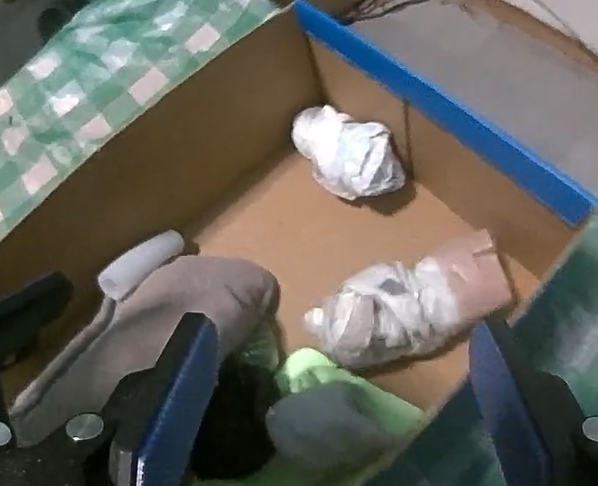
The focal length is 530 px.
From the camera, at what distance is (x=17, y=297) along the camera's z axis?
14.4 centimetres

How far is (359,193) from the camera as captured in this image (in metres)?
0.336

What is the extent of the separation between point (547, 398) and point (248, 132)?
31.0cm

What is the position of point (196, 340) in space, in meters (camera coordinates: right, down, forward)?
(-0.021, 0.020, 0.107)

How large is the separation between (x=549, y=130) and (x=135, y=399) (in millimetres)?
838

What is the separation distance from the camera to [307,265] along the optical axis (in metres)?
0.355

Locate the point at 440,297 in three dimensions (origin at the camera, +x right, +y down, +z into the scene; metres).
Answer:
(0.078, 0.031, 0.283)

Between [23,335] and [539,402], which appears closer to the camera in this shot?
[539,402]

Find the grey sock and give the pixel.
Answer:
[194,303]

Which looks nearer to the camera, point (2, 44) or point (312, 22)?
point (312, 22)

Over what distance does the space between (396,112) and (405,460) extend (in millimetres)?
208

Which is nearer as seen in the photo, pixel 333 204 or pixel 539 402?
pixel 539 402

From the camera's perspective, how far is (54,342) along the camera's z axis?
1.189 feet

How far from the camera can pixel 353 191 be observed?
33.6cm

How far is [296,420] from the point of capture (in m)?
0.258

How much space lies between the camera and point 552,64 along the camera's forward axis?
0.817 meters

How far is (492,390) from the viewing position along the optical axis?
0.100 metres

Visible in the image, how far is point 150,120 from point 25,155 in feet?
0.795
